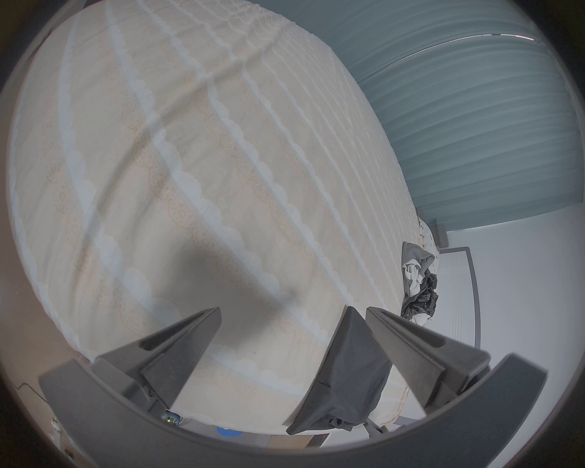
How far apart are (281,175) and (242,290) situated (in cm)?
13.1

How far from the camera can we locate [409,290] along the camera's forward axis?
494mm

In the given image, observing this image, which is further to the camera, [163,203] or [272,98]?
[272,98]

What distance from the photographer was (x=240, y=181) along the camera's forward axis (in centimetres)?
14.3

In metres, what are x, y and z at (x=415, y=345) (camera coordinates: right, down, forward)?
(0.052, 0.046, 0.047)

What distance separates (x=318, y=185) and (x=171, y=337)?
228mm

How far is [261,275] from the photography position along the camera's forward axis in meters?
0.144

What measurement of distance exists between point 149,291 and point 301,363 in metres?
0.174

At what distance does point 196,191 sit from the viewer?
0.114m

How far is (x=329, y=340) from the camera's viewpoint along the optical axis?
19.5cm

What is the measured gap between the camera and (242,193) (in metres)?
0.143

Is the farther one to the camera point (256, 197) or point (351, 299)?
point (351, 299)

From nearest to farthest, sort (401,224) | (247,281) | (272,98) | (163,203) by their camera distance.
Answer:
1. (163,203)
2. (247,281)
3. (272,98)
4. (401,224)

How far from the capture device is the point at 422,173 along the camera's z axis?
3.786 feet

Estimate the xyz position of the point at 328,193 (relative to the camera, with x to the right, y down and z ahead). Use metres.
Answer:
(0.059, -0.062, 0.239)

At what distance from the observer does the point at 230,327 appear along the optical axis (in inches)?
4.53

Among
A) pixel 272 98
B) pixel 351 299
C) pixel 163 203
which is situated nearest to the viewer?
pixel 163 203

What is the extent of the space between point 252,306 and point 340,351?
0.151 meters

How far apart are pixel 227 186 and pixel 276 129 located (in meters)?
0.115

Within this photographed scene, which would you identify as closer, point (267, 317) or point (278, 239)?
point (267, 317)

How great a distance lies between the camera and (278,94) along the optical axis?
0.654 ft

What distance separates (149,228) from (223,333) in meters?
0.098

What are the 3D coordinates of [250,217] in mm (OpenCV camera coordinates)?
(-38, -15, 146)
